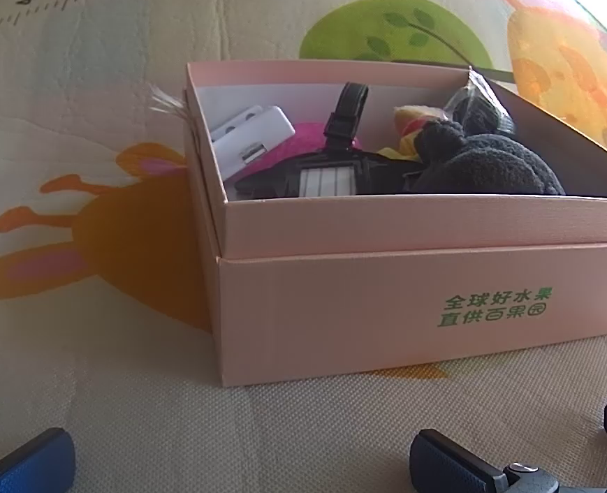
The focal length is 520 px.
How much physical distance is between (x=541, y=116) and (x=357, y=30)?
17.5cm

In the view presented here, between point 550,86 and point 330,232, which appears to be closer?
point 330,232

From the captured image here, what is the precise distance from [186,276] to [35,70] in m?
0.279

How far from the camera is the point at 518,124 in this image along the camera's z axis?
29.6 cm

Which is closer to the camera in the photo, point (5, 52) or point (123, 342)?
point (123, 342)

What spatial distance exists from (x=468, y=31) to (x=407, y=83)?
0.131 m

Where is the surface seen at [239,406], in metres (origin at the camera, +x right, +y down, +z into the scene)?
(-0.021, 0.053, 0.167)

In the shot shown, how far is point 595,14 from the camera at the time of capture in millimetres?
489

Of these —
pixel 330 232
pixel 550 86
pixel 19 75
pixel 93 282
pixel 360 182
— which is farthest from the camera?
pixel 550 86

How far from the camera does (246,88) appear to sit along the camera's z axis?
1.018 feet

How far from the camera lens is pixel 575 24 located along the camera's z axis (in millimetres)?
457

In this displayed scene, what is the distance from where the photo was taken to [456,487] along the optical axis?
0.111 metres

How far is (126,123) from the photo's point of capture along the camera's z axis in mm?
364

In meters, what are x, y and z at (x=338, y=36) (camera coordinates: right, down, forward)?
(0.030, -0.165, 0.387)

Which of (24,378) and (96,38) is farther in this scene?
(96,38)

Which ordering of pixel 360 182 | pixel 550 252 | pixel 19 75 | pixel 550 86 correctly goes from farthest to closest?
1. pixel 550 86
2. pixel 19 75
3. pixel 360 182
4. pixel 550 252

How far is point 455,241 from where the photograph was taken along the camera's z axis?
0.163 meters

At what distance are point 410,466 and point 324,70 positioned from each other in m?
0.246

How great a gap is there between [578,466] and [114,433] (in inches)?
6.30

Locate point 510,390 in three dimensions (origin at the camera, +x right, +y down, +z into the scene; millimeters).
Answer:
(80, 52, 182)

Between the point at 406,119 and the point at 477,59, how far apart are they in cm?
15.9

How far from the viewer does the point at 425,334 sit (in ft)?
0.585

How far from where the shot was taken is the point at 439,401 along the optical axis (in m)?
0.177
